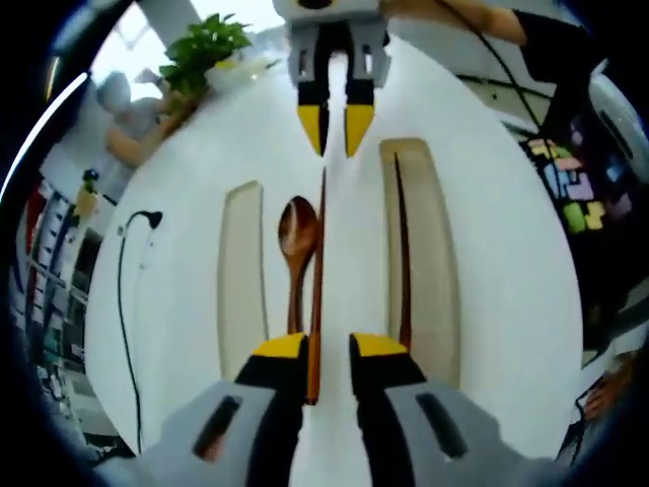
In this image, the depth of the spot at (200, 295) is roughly 8 inches.
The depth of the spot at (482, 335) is 5 inches.
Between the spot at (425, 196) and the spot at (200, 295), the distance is 10 inches.
